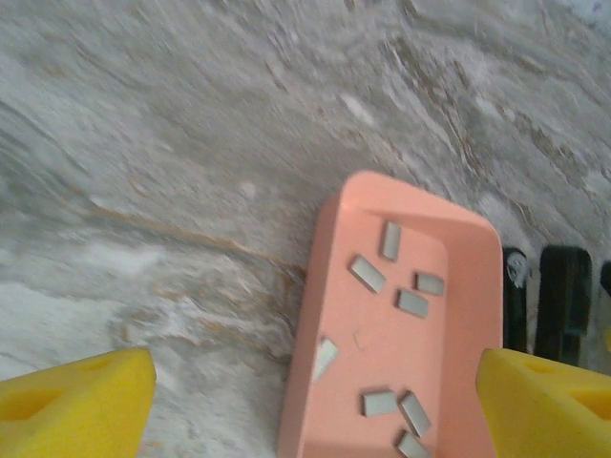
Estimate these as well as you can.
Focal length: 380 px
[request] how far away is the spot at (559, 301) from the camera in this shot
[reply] About 0.266 meters.
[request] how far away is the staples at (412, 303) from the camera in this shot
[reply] About 0.262 meters.
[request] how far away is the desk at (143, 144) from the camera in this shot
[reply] About 0.212 meters.
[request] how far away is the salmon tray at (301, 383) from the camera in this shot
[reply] About 0.194 meters.
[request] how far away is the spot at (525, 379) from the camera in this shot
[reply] About 0.073 meters.
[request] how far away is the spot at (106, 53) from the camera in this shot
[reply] About 0.214 meters.
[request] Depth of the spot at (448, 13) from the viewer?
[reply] About 0.366 meters.
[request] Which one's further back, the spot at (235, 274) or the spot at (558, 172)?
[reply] The spot at (558, 172).
